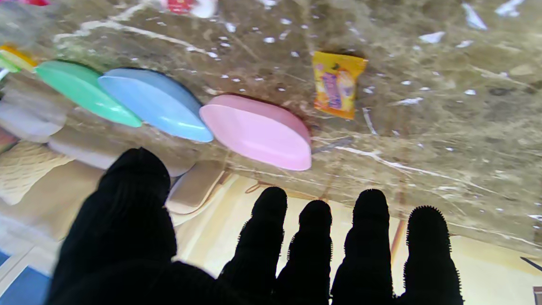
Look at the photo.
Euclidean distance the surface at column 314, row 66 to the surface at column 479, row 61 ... 103mm
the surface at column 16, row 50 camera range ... 376mm
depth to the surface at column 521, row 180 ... 227mm
